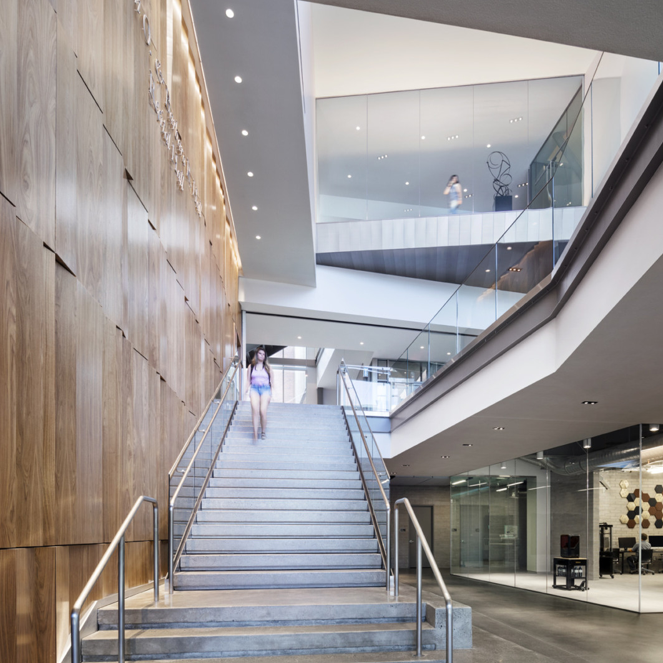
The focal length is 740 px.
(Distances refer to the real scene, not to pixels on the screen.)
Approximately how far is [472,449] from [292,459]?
5036mm

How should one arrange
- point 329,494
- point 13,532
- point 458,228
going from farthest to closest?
point 458,228 → point 329,494 → point 13,532

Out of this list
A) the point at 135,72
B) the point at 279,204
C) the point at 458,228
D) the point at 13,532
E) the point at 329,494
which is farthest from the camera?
the point at 458,228

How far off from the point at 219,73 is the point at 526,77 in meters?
13.2

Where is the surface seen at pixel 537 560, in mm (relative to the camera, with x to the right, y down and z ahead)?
(4471, 4955, 15534)

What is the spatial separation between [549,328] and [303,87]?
5173mm

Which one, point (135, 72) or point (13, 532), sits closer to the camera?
point (13, 532)

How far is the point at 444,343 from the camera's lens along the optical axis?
12129 mm

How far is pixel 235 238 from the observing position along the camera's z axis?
15.9 m

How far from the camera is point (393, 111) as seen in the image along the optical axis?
68.9ft

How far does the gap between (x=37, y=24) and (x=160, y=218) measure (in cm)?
368

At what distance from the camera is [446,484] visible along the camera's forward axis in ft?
75.9

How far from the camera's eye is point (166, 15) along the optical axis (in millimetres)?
8815

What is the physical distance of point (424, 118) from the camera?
21.1 metres

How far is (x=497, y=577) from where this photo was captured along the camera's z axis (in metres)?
17.7

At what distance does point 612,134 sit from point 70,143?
409 centimetres

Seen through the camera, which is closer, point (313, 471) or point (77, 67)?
point (77, 67)

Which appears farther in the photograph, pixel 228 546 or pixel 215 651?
pixel 228 546

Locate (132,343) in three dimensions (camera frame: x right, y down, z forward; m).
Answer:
(-1.83, 0.11, 6.95)

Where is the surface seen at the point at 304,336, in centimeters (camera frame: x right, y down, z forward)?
(-74, 14, 2115)

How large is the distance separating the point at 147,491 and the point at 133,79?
3.99 meters

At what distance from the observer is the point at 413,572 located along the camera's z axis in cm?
2107

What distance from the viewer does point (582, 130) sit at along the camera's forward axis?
704 cm
